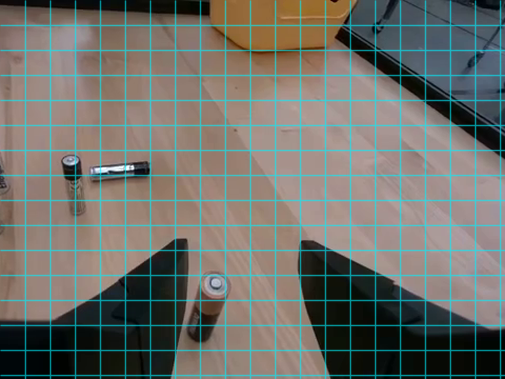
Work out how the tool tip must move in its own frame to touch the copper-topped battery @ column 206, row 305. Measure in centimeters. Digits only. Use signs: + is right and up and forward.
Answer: (-1.4, -4.5, 2.9)
